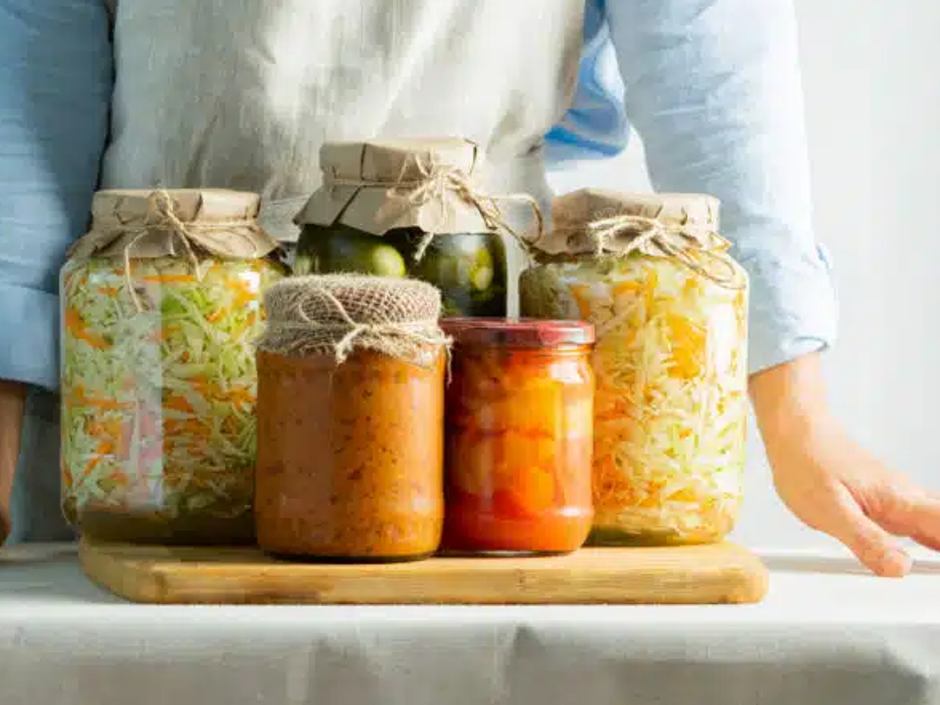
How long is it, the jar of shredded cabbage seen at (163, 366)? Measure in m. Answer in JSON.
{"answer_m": 0.20}

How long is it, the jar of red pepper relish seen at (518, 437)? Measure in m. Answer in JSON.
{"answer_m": 0.13}

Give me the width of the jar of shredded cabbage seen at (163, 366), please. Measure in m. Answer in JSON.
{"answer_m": 0.11}

